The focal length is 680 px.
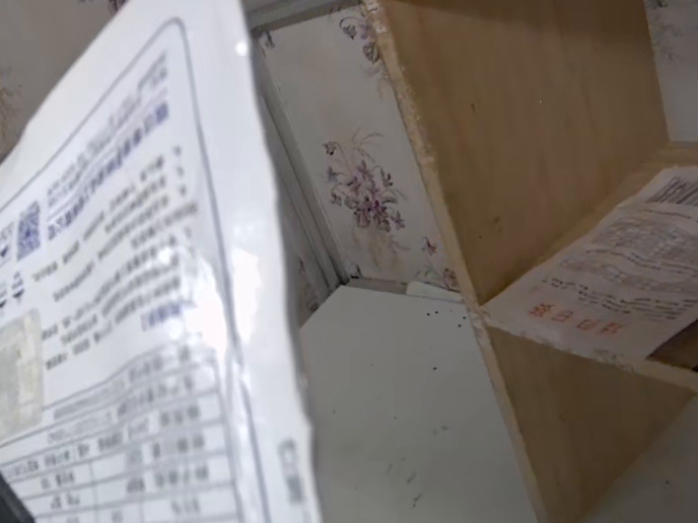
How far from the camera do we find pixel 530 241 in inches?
20.00

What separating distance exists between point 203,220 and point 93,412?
3.8cm

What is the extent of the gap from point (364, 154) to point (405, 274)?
0.167 metres

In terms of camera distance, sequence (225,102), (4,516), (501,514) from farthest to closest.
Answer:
(501,514), (4,516), (225,102)

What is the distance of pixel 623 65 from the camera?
53.7 cm

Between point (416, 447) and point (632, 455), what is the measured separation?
0.178m

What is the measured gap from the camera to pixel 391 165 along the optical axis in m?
0.893

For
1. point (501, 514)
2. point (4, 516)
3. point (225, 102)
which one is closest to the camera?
point (225, 102)

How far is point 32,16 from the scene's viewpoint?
70.2cm

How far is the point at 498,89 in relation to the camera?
46.5 cm

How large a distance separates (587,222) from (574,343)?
0.128 m

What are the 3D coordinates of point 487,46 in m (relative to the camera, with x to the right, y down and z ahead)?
(0.074, -0.118, 0.452)

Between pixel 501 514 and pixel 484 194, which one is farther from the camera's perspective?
pixel 501 514

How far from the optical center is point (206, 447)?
86 mm

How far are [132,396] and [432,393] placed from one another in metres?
0.693

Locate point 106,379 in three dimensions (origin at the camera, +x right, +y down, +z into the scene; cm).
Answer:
(-3.7, 1.7, 10.0)

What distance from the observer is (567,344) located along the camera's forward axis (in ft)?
1.439

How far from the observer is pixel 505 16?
45.8 cm

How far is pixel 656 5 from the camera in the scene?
2.131ft

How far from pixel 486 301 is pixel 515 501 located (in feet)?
0.742

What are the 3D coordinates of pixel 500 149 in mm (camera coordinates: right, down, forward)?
(85, -64, 474)

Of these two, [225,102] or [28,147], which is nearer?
[225,102]

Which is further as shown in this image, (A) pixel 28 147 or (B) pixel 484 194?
(B) pixel 484 194
